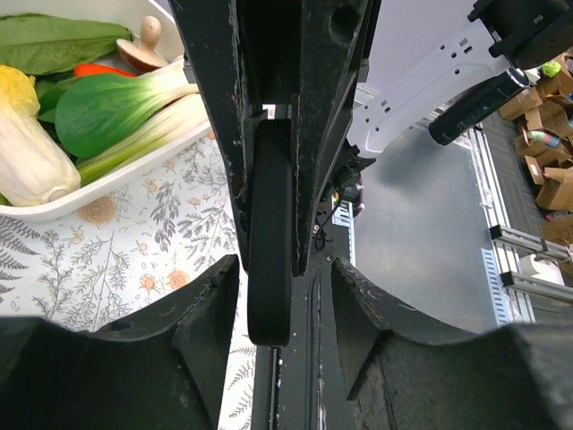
Input: So how far away from us is the point at column 539, row 87 in this picture?
a. 671 cm
b. 448 cm
c. 299 cm
Output: c. 299 cm
Input: In terms of depth, which comes first from the camera: the point at column 13, row 210 or the point at column 268, row 356?
a. the point at column 268, row 356
b. the point at column 13, row 210
Output: b. the point at column 13, row 210
Input: Tell me which of the point at column 26, row 185 and the point at column 558, row 211 sits nearer to the lens.
a. the point at column 558, row 211
b. the point at column 26, row 185
Output: b. the point at column 26, row 185
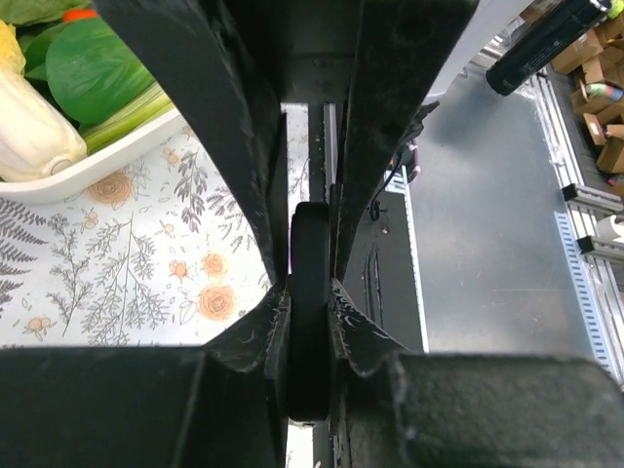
Input: So how far away from us is the point at column 292, row 316 in this picture?
a. 26 cm
b. 56 cm
c. 12 cm
Output: c. 12 cm
Input: In terms of depth, which comes first from the camera: the point at column 98, row 83 or the point at column 542, row 54?
a. the point at column 98, row 83
b. the point at column 542, row 54
Output: a. the point at column 98, row 83
Input: Tell me which of the point at column 522, row 262 and the point at column 100, row 342 sits nearer to the lens.
a. the point at column 100, row 342
b. the point at column 522, row 262
Output: a. the point at column 100, row 342
